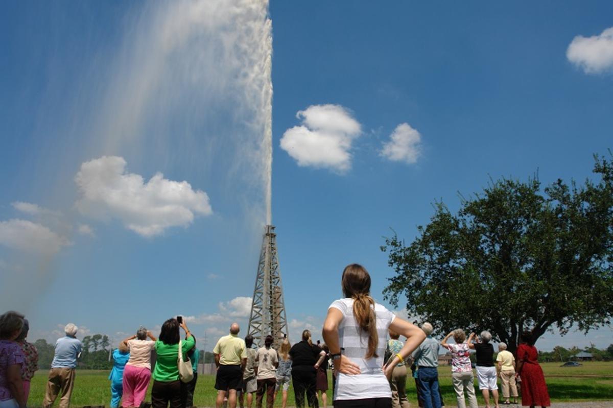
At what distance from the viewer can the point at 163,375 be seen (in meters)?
7.63

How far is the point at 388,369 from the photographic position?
13.0ft

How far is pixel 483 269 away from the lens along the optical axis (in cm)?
2502

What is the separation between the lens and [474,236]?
85.0 ft

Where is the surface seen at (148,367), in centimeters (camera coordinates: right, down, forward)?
(-295, 305, 906)

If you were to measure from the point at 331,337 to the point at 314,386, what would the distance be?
9052 mm

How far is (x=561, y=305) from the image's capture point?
22.0 m

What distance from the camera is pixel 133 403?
28.2 ft

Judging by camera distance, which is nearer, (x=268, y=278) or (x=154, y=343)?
(x=154, y=343)

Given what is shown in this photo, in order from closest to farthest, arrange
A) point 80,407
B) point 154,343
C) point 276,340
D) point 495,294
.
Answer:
point 154,343 < point 80,407 < point 495,294 < point 276,340

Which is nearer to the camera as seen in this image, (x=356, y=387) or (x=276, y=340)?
(x=356, y=387)

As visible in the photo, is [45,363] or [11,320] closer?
[11,320]

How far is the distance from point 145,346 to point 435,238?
66.5 ft

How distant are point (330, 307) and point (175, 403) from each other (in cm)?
525

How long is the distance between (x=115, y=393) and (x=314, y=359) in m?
4.82

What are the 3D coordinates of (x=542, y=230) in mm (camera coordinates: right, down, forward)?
(11671, 1290, 24031)

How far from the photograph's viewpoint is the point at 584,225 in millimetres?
23984

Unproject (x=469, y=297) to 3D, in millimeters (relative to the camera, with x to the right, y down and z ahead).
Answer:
(7672, 4432, 22891)

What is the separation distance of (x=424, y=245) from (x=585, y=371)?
53958mm

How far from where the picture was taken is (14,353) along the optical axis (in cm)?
524

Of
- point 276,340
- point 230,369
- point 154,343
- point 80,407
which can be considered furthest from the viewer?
point 276,340

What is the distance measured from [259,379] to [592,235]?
19183 mm

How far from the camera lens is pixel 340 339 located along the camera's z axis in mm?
3699
